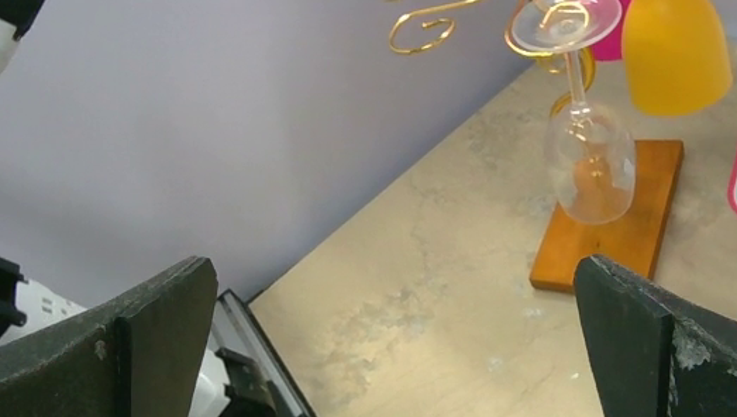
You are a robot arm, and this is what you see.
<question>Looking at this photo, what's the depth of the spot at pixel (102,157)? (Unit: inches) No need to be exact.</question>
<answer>I'd say 29in.</answer>
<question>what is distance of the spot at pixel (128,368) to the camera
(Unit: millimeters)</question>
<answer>It's about 104mm away.</answer>
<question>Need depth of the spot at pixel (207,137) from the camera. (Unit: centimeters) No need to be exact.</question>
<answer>Approximately 78cm.</answer>
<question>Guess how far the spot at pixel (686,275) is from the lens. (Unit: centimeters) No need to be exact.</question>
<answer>Roughly 59cm from the viewpoint.</answer>
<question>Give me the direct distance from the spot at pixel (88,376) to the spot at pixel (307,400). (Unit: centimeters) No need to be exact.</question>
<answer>Roughly 65cm.</answer>
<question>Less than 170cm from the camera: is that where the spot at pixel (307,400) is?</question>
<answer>yes</answer>
